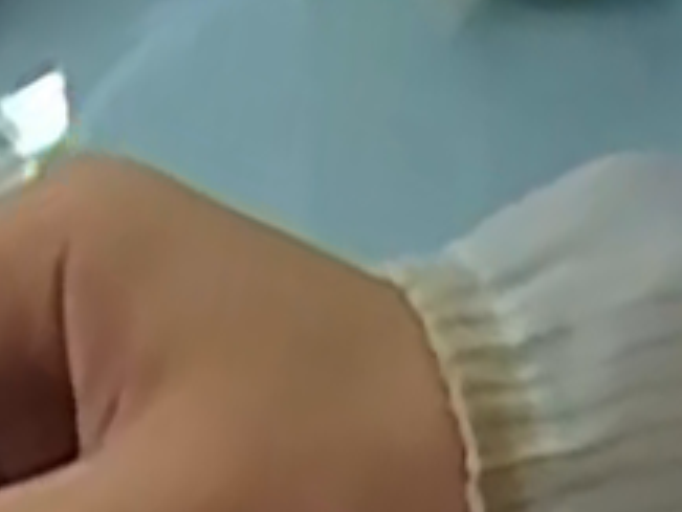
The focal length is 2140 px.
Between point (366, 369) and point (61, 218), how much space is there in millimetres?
44

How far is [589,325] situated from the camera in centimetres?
27.4

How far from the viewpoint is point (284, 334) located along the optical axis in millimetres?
274

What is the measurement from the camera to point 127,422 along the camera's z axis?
0.897 feet

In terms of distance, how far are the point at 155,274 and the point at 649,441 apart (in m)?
0.07

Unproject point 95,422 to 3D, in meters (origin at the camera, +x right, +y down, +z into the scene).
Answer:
(-0.031, 0.021, 0.276)

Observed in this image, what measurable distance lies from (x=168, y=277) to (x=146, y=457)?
0.03 meters

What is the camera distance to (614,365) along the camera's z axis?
0.896 feet

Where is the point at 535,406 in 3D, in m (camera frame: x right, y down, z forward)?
(0.024, 0.019, 0.268)

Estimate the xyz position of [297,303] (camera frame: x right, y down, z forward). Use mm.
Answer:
(-6, 6, 278)

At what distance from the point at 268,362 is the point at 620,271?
0.156 feet

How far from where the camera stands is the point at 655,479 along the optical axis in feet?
0.90

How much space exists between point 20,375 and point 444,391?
0.181 feet

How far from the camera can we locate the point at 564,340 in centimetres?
27.3

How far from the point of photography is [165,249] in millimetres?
278

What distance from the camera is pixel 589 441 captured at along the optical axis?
0.883 feet

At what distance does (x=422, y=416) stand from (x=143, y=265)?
0.04 meters

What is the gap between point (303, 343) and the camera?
0.898 ft
